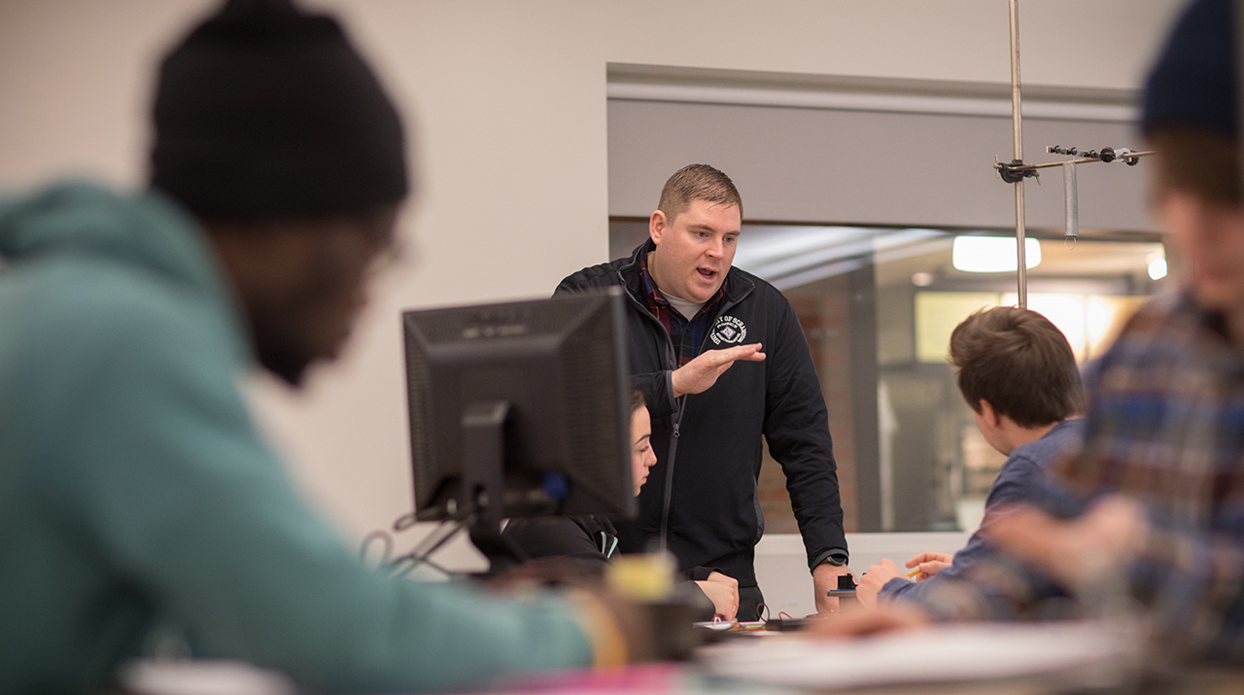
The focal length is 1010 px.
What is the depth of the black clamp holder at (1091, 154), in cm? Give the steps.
Opposite edges: (1045, 147), (1139, 157)
Real size ≈ 22.6 cm
Apparent size = sqrt((1139 - 1045)^2 + (157 - 147)^2) = 95 px
Distance = focal length * real size / apparent size = 1010 * 22.6 / 95 = 240.3 cm
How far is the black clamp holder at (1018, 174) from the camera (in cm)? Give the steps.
Opposite edges: (996, 171), (1037, 170)
Real size ≈ 10.1 cm
Apparent size = sqrt((1037 - 996)^2 + (171 - 170)^2) = 41 px
Distance = focal length * real size / apparent size = 1010 * 10.1 / 41 = 248.8 cm
